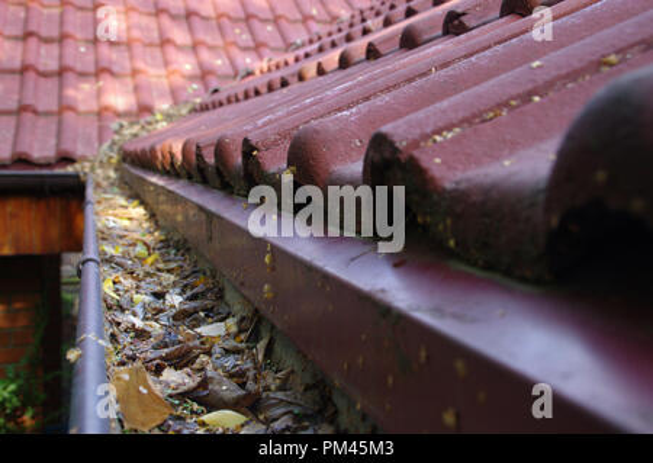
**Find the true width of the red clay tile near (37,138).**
0.27 m

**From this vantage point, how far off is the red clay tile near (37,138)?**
5.01 m

